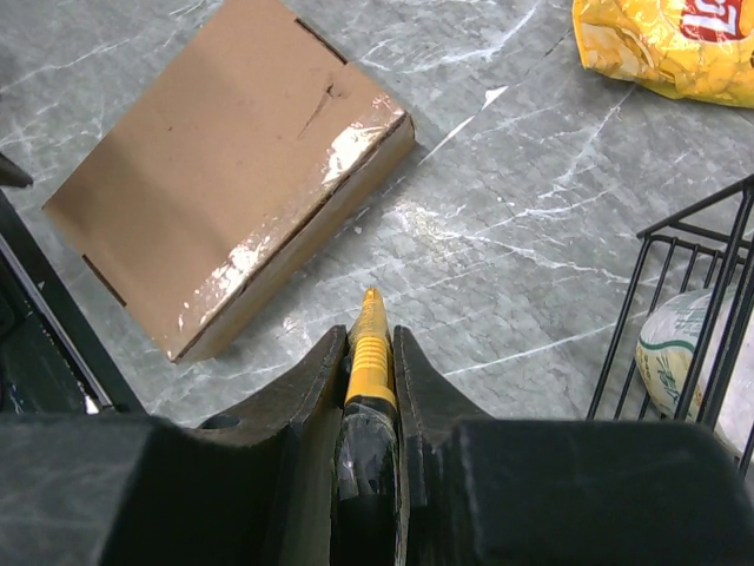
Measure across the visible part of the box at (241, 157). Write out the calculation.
Actual span ≈ 25.7 cm
Edges: (115, 295), (338, 53)
Span in the image = sqrt((338 - 115)^2 + (295 - 53)^2) = 329 px
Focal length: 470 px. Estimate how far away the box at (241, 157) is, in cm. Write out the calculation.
Distance from the camera = focal length * actual span / span in the image = 470 * 25.7 / 329 = 36.7 cm
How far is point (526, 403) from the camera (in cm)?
36.2
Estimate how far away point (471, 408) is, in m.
0.08
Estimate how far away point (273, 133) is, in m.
0.35
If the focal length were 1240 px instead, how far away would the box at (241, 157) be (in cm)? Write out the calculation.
Distance from the camera = focal length * actual span / span in the image = 1240 * 25.7 / 329 = 96.9 cm
